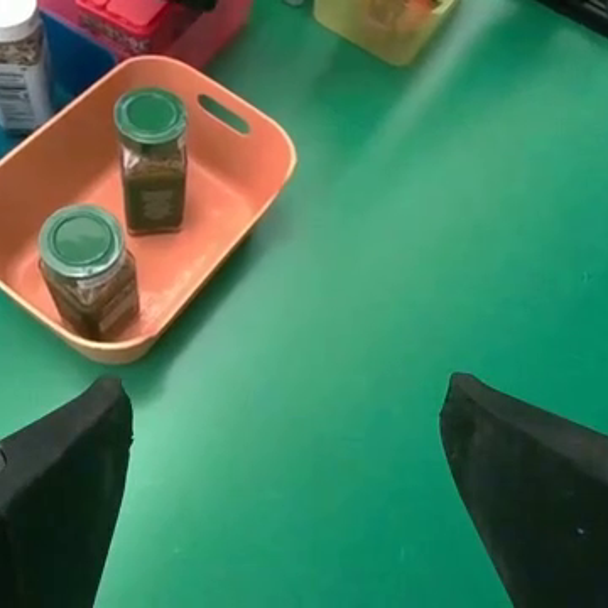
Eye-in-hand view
- Looking at the gripper, is the orange tray @ <58, 171> off to its left or its right?
= left
- Along the gripper's forward direction, how far do the fingertips have left to the orange tray @ <58, 171>? Measure in m. Leave out the unit.
= 0.300
- In the gripper's camera frame: up or down to point at the orange tray @ <58, 171>?
= up
